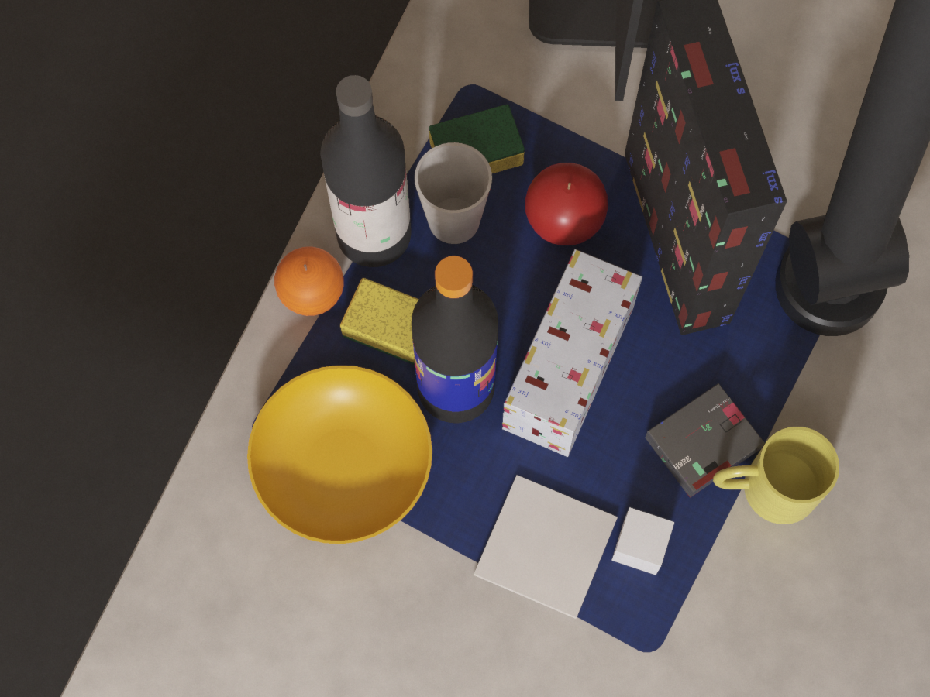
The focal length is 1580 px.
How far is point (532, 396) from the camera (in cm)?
145.6
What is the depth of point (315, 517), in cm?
149.8
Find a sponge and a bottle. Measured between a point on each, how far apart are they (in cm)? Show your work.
Sponge: pixel (380, 320), depth: about 154.0 cm
Bottle: pixel (455, 345), depth: about 134.6 cm
Offset across the image: about 7.8 cm
Depth offset = 154.0 - 134.6 = 19.4 cm
Total distance = sqrt(offset across the image^2 + depth offset^2) = sqrt(7.8^2 + 19.4^2) = 20.9 cm
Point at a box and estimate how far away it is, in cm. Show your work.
Position in the image: (570, 352)
Edge pixels: (531, 440), (609, 263)
Apparent size = sqrt((609 - 531)^2 + (440 - 263)^2) = 193 px
Real size: about 18.5 cm
Depth = focal length * real size / apparent size = 1580 * 18.5 / 193 = 151.5 cm
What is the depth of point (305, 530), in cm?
147.6
